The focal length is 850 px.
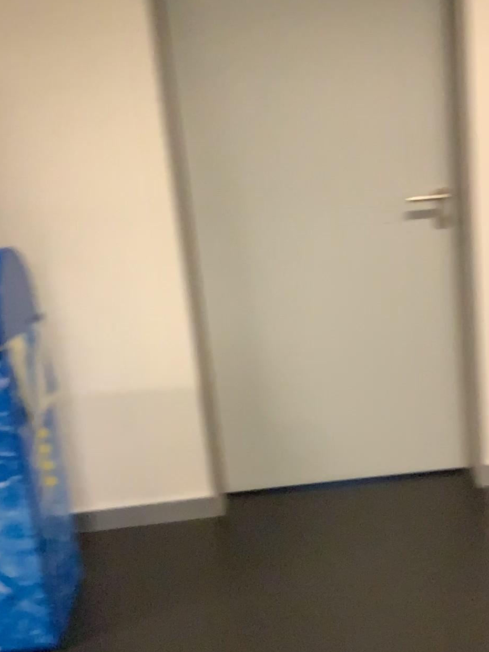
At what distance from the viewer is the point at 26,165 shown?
8.66 feet

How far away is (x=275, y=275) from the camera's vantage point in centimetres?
289

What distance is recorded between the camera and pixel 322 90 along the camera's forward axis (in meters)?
2.72

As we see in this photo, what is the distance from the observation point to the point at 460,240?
112 inches

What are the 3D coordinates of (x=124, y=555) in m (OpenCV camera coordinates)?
(-0.39, 0.74, 2.76)

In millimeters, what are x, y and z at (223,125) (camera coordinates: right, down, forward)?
(-68, -651, 2744)

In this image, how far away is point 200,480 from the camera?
9.69 feet

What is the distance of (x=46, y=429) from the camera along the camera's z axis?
7.80 feet

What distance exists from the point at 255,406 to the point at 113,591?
81 centimetres

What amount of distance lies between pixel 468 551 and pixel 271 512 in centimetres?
70

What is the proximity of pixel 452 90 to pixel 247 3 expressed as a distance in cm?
72

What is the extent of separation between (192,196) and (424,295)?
34.1 inches

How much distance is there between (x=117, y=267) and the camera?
2736mm

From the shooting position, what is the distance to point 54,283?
2751 millimetres

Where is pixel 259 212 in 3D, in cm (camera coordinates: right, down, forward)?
(5, -38, 283)

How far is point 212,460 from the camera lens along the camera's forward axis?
9.67ft

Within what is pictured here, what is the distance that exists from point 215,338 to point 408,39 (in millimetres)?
1176
